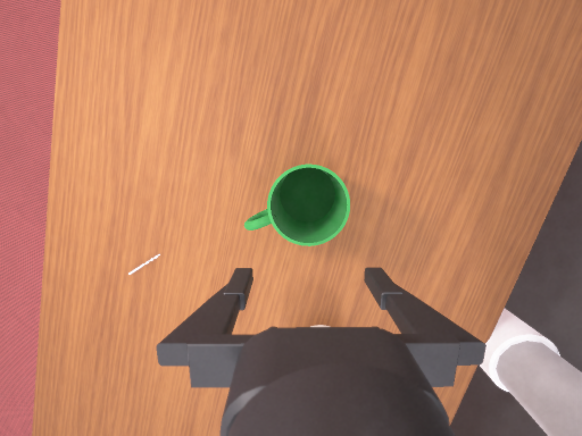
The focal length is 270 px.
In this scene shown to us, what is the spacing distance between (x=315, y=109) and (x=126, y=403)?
1.705ft

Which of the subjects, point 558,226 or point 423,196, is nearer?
point 423,196

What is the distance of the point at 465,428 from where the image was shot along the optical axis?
616mm

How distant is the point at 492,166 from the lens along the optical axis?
326mm

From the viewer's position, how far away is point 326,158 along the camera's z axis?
33.4 centimetres

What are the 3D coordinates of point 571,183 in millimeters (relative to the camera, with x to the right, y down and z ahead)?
(542, -67, 520)

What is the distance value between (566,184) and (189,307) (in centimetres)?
72.8

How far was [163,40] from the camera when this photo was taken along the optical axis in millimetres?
317

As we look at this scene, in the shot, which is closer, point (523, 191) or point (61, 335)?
point (523, 191)

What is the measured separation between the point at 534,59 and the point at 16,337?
2.260 metres

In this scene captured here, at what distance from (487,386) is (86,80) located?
904mm

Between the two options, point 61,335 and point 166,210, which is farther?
point 61,335

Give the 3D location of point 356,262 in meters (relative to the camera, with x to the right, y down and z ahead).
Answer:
(0.087, 0.060, 0.359)

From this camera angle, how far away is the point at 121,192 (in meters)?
0.356

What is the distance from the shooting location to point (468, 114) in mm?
316

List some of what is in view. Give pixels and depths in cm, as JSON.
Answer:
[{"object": "mug", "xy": [305, 206], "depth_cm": 34.3}]

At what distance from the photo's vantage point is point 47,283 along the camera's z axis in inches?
15.25

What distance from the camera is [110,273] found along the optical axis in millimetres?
379
